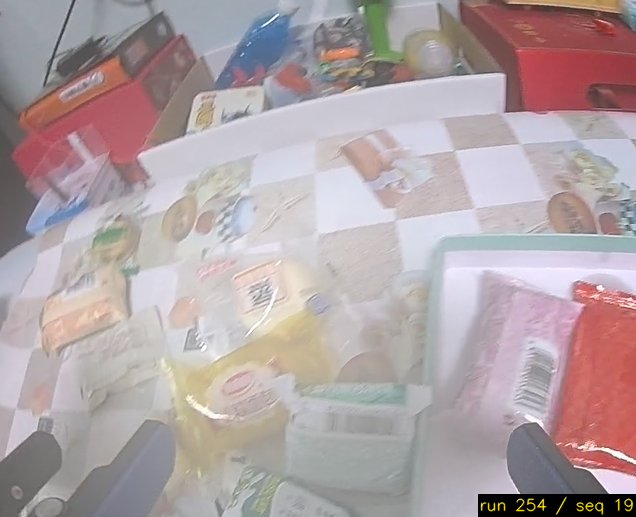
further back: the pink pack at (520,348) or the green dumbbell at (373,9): the green dumbbell
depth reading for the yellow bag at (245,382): 0.207m
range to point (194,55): 0.632m
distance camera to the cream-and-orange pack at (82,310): 0.301m
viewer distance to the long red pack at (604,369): 0.176m
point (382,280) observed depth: 0.275m
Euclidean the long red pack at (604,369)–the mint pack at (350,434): 0.148m
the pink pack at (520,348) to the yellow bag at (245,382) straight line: 0.145m
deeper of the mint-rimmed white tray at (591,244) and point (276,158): point (276,158)
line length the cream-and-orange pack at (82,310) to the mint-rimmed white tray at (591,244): 0.393m
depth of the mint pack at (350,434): 0.169m
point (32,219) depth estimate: 0.515m
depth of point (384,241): 0.295m
